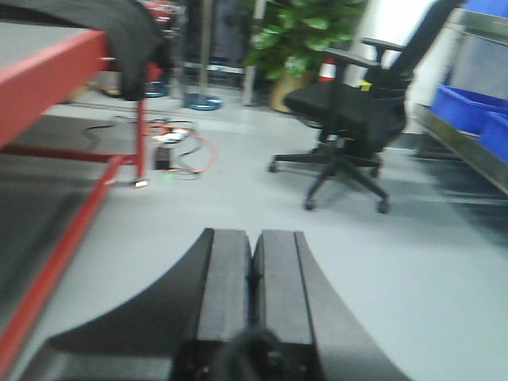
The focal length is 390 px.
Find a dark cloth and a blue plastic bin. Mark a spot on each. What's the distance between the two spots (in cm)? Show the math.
Dark cloth: at (136, 41), depth ≈ 118.3 cm
Blue plastic bin: at (493, 139), depth ≈ 186.8 cm
Gap in the image plane ≈ 151.0 cm
Depth gap = 186.8 - 118.3 = 68.5 cm
Straight-line distance = √(gap in the image plane² + depth gap²) = √(151.0² + 68.5²) = 165.8 cm
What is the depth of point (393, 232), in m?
1.787
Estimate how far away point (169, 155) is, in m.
2.059
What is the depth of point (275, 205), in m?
1.855
